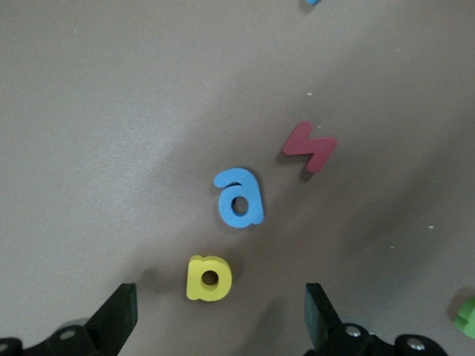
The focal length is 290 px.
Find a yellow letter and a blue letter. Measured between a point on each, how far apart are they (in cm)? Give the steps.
Yellow letter: pixel (205, 292), depth ≈ 16.6 cm
Blue letter: pixel (238, 182), depth ≈ 16.2 cm
Offset in the image plane ≈ 6.7 cm
Depth offset = 16.6 - 16.2 = 0.4 cm
Straight-line distance = √(offset in the image plane² + depth offset²) = √(6.7² + 0.4²) = 6.7 cm
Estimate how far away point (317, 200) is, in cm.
17.2
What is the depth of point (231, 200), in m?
0.162
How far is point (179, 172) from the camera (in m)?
0.165
